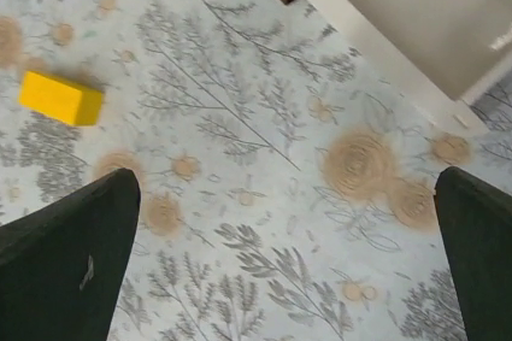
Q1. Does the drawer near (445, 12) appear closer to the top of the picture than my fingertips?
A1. Yes

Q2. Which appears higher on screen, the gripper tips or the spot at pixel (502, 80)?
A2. The spot at pixel (502, 80)

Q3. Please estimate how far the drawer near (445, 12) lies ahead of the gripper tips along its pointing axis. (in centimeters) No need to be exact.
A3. 16 centimeters

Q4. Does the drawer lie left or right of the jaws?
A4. Right

